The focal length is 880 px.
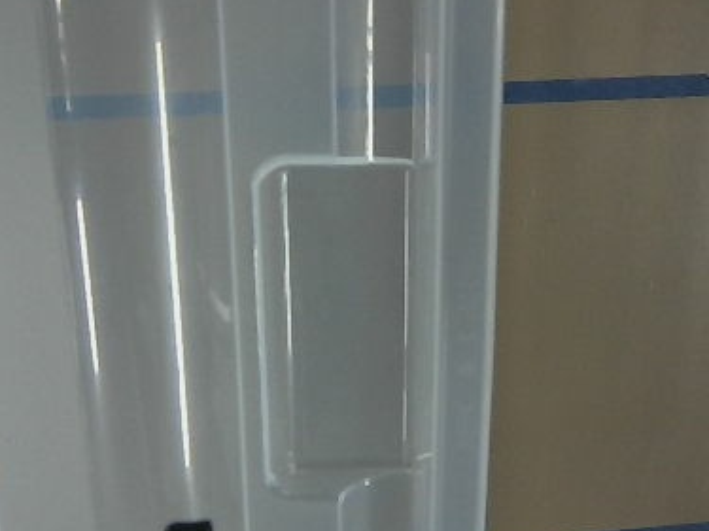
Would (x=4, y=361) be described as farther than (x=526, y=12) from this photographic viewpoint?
Yes

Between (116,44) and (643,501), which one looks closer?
(116,44)

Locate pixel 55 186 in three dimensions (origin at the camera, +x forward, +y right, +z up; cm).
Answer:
(38.7, -12.8, 3.4)

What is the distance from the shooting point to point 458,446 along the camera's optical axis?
248mm

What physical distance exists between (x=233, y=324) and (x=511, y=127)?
0.512ft

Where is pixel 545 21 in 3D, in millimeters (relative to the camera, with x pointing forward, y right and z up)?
(373, 83, 106)

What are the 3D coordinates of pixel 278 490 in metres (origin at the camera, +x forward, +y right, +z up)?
(0.446, -0.037, -0.111)

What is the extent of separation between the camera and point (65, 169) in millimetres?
384

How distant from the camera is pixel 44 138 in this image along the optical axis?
1.245 feet

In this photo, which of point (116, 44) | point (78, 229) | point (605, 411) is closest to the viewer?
point (116, 44)

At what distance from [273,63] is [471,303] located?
0.605 ft

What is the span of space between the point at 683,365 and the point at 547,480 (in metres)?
0.091

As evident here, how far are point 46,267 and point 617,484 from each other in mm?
301

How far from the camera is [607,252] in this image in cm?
41.1

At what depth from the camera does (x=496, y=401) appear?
1.428 ft

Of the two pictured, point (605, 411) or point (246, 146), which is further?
point (605, 411)

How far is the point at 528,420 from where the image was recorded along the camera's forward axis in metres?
0.440

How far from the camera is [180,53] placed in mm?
370

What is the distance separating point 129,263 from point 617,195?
0.737 feet

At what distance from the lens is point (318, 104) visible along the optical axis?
14.98 inches

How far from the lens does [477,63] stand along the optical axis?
22.0 cm

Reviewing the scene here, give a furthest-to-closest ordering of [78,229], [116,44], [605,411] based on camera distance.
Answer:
[605,411] → [78,229] → [116,44]

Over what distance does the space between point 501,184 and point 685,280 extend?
4.15 inches
